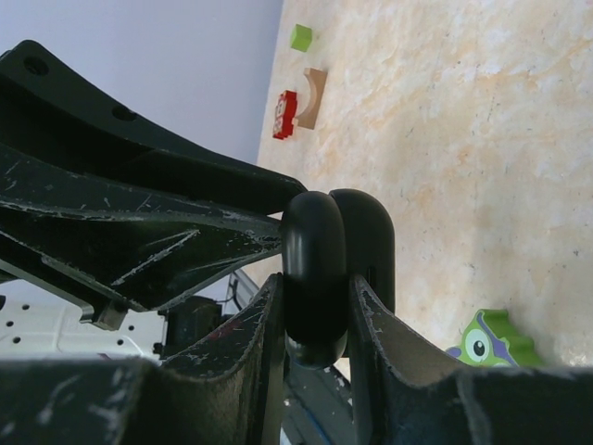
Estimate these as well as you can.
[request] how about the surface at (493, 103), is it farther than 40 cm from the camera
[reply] No.
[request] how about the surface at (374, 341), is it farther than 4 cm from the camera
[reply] Yes.
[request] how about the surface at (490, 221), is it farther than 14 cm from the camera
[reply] Yes.
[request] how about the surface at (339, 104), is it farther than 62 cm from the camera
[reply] No.
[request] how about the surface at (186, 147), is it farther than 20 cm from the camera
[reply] No.
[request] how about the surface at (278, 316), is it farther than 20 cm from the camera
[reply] No.
